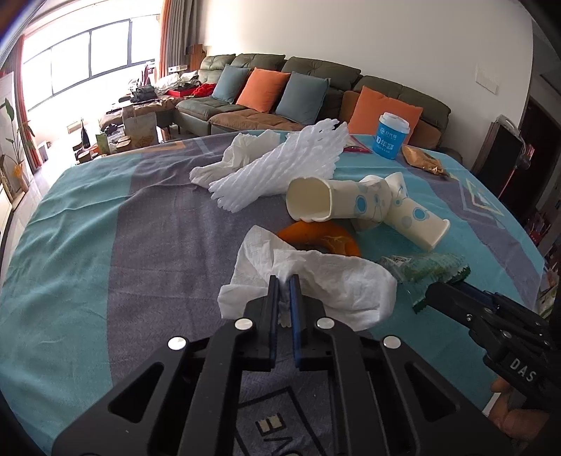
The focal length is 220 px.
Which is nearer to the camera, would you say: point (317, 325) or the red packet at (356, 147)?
point (317, 325)
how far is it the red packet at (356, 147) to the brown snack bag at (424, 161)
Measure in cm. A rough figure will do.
16cm
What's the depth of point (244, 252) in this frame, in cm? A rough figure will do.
15cm
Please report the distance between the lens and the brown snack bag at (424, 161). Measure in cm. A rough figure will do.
35cm
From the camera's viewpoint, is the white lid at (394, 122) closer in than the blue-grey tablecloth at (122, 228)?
no
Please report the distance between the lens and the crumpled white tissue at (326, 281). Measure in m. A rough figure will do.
0.12m
